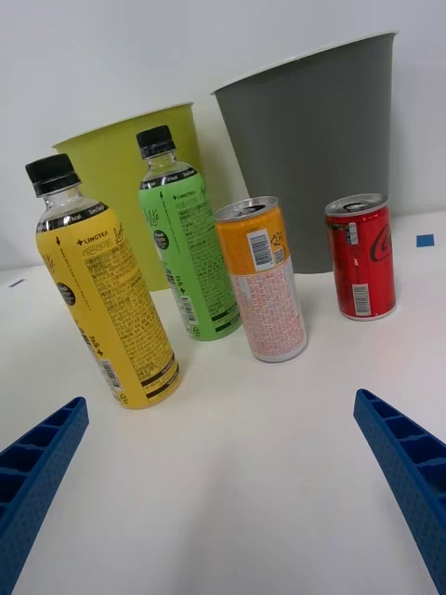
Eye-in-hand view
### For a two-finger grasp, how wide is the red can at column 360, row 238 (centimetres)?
Somewhere near 4.9 centimetres.

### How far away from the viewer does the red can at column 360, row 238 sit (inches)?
About 11.7 inches from the camera.

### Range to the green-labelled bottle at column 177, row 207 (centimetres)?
It's roughly 31.6 centimetres from the lens.

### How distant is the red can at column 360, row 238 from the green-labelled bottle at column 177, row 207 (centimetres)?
Around 15.6 centimetres, point to point.

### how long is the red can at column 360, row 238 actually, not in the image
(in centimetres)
Somewhere around 11.3 centimetres.

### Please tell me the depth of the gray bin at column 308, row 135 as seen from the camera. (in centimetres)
The camera is 36.5 centimetres from the gray bin at column 308, row 135.

